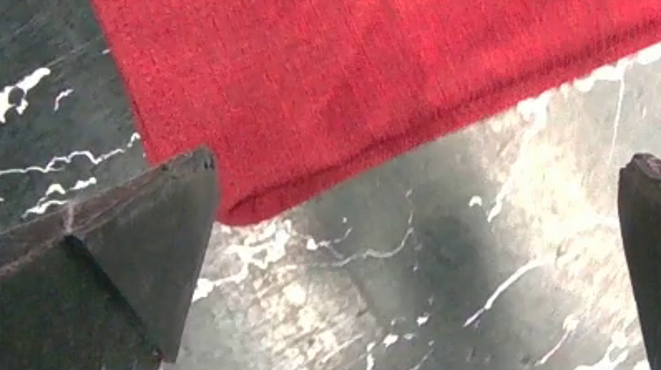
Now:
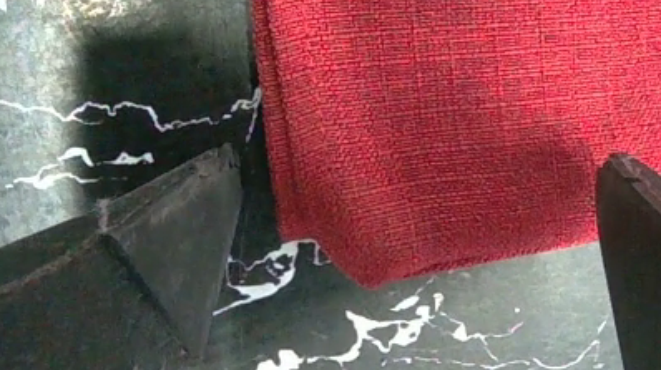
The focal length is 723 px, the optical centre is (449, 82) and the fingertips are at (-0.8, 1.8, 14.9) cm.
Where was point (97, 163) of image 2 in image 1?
[66, 191]
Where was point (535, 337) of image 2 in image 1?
[365, 236]
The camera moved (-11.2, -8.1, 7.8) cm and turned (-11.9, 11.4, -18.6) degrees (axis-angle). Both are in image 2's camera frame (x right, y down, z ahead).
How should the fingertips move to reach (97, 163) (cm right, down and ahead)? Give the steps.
Same point in image 1: (66, 191)
Lens distortion: small
Corrected for the turn = (66, 191) rotated by (11.9, -11.4, 18.6) degrees = (-138, -126)
Parallax in y = -126 - 163 = -289 px
Pixels from centre = -126 - 82 = -208 px
Depth = (focal length · move down - pixels from centre · move ahead) / parallax = (723 · (-8.1) - (-208) · 7.8) / (-289) = (-5856.3 - (-1622.4)) / (-289) = -4233.9 / (-289) = 14.7 cm
Right of the camera = (x - centre x) · depth / focal length = (97 - 449) · 14.7 / 723 = -7.2 cm
Down from the camera = (y - centre y) · depth / focal length = (163 - 82) · 14.7 / 723 = 1.6 cm
Offset = (right, down, depth) - fingertips = (-7.2, 1.6, 14.7) - (-0.8, 1.8, 14.9) = (-6.4, -0.2, -0.2) cm
If I closed now, would that point be between the fingertips? no
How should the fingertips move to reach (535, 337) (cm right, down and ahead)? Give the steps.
Same point in image 1: (365, 236)
Lens distortion: small
Corrected for the turn = (365, 236) rotated by (11.9, -11.4, 18.6) degrees = (196, 30)
Parallax in x = 196 - 535 = -339 px
Pixels from centre = 196 - 449 = -253 px
Depth = (focal length · move right - pixels from centre · move ahead) / parallax = (723 · (-11.2) - (-253) · 7.8) / (-339) = (-8097.6 - (-1973.4)) / (-339) = -6124.2 / (-339) = 18.1 cm
Right of the camera = (x - centre x) · depth / focal length = (535 - 449) · 18.1 / 723 = 2.2 cm
Down from the camera = (y - centre y) · depth / focal length = (337 - 82) · 18.1 / 723 = 6.4 cm
Offset = (right, down, depth) - fingertips = (2.2, 6.4, 18.1) - (-0.8, 1.8, 14.9) = (3.0, 4.6, 3.2) cm
If I closed now, would that point be between the fingertips? no
